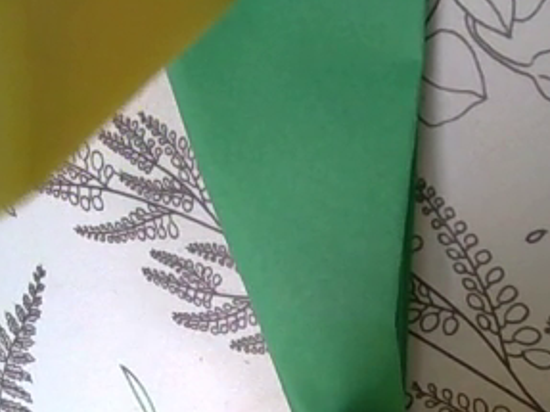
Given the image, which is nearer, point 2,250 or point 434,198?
point 434,198

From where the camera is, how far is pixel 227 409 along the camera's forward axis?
103 millimetres

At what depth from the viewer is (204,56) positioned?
85 mm

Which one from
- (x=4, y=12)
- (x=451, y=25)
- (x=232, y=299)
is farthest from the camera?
(x=232, y=299)

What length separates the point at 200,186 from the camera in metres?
0.095

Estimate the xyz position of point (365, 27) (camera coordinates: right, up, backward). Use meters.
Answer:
(0.009, 0.018, -0.076)

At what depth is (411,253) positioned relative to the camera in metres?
0.083

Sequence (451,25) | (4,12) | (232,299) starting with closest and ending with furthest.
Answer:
(4,12), (451,25), (232,299)

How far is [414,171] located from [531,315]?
20mm

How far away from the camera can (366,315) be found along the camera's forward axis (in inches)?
3.34

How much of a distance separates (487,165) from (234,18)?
1.24 inches

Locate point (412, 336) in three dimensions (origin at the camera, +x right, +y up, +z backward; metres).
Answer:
(0.016, -0.015, -0.086)

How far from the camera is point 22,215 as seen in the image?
113mm

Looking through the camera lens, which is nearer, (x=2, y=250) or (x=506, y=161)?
(x=506, y=161)

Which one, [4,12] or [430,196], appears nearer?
[4,12]

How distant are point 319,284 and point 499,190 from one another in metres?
0.023

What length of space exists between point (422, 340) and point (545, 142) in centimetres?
2.7

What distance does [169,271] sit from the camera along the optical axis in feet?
0.333

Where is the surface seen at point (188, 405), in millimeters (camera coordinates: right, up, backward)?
(-12, -28, -107)

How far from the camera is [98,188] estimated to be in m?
0.104

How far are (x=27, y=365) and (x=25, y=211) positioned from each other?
1.03 inches

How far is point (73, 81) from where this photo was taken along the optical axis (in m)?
0.052

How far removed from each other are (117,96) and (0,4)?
14 mm
